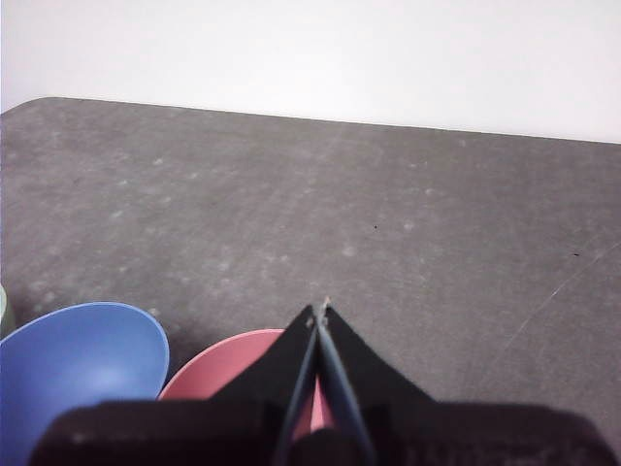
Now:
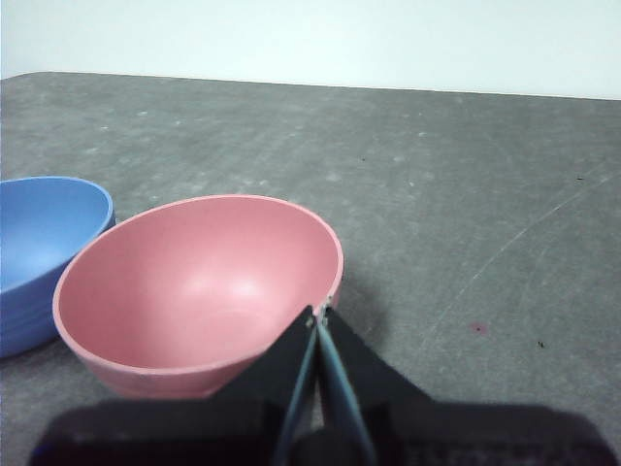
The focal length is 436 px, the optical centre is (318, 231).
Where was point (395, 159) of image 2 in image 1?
[405, 227]
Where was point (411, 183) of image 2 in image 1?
[422, 260]
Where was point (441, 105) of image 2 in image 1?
[445, 150]
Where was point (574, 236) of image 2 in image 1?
[570, 329]
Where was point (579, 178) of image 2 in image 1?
[576, 253]
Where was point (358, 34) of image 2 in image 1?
[365, 74]
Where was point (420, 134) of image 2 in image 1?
[427, 192]
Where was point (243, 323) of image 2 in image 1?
hidden
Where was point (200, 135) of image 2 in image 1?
[218, 192]
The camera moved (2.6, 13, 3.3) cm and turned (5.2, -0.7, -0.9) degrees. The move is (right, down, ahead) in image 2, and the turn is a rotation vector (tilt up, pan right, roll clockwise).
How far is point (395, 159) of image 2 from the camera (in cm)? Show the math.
Match in image 1: (405, 227)
Lens distortion: small
Corrected for the turn = (405, 227) rotated by (-5.2, 0.7, 0.9) degrees = (411, 268)
Parallax in y = 268 - 159 = 109 px
Pixels from centre = 268 - 231 = 37 px
Depth = (focal length · move down - pixels from centre · move ahead) / parallax = (436 · 13 - 37 · 3.3) / 109 = (5668 - 122.1) / 109 = 5545.9 / 109 = 50.9 cm
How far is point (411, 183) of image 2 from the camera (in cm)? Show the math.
Match in image 1: (422, 260)
Lens distortion: small
Corrected for the turn = (422, 260) rotated by (-5.2, 0.7, 0.9) degrees = (428, 302)
Parallax in y = 302 - 183 = 119 px
Pixels from centre = 302 - 231 = 71 px
Depth = (focal length · move down - pixels from centre · move ahead) / parallax = (436 · 13 - 71 · 3.3) / 119 = (5668 - 234.3) / 119 = 5433.7 / 119 = 45.7 cm
